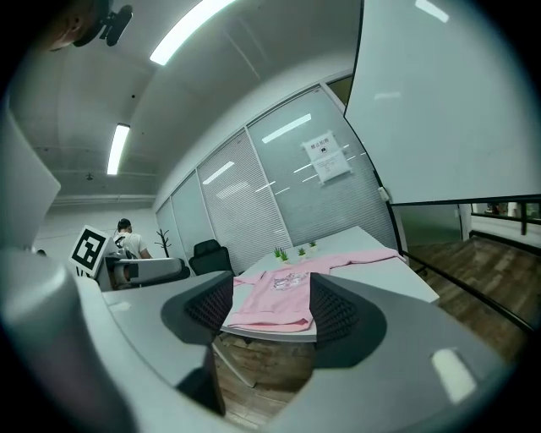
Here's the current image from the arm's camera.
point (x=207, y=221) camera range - 1.90 metres
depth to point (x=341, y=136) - 1.09 metres
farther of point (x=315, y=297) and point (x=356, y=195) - point (x=356, y=195)
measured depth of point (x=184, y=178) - 2.11 metres
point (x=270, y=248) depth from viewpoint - 1.48 metres
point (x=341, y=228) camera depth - 1.16 metres
